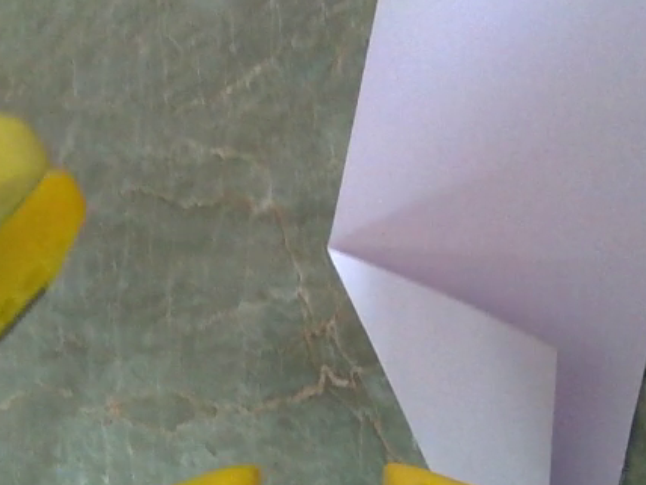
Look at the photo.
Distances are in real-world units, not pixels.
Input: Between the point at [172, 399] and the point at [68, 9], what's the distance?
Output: 9.1in
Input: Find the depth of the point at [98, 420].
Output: 10.6in
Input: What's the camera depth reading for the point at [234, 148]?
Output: 9.1in
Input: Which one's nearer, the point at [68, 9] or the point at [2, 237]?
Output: the point at [2, 237]
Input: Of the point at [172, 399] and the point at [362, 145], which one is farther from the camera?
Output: the point at [172, 399]
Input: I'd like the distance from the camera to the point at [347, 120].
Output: 7.8in
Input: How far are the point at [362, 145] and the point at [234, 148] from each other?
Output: 2.4in
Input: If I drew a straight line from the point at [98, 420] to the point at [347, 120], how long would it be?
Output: 7.1in
